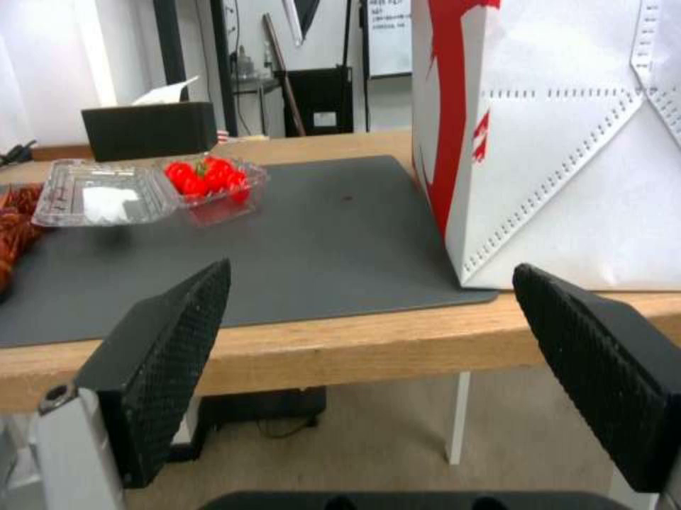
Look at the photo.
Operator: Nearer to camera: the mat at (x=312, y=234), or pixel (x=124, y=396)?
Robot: Pixel (x=124, y=396).
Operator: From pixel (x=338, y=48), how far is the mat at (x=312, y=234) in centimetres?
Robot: 258.6 centimeters.
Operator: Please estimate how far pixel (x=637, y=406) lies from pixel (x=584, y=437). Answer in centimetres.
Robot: 139.8 centimeters.
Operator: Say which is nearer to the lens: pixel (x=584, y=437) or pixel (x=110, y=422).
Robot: Pixel (x=110, y=422).
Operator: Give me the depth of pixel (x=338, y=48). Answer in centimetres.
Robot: 263.1 centimeters.
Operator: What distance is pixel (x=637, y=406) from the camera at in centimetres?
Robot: 7.3 centimeters.
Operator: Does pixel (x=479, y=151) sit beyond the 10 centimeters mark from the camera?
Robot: Yes.
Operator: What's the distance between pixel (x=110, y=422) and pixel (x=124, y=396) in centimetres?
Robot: 0.6 centimeters.
